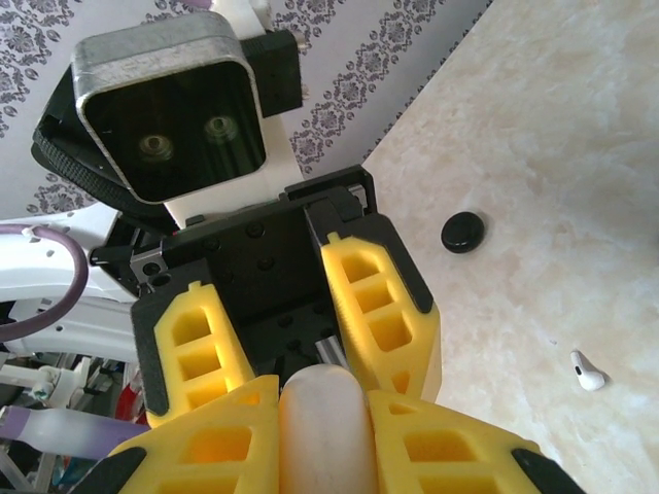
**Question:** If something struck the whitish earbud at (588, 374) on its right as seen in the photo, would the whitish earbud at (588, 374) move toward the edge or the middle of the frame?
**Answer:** the middle

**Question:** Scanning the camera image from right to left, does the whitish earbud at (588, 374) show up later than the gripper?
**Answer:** no

